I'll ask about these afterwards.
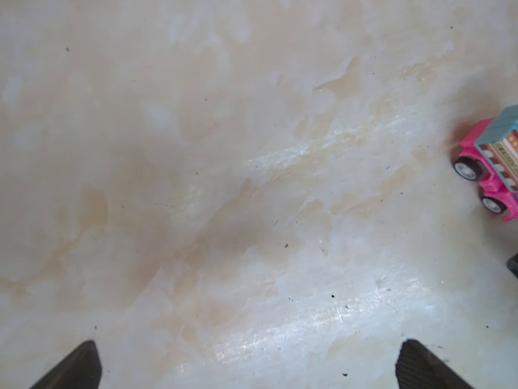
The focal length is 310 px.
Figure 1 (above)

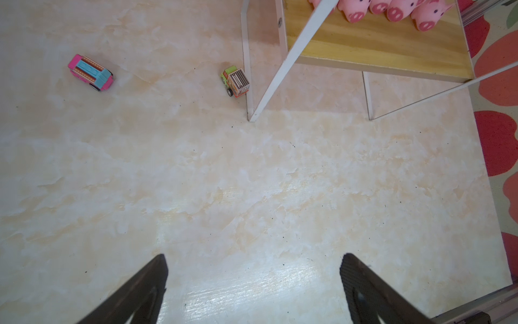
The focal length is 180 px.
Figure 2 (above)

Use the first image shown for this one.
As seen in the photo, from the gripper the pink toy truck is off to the right.
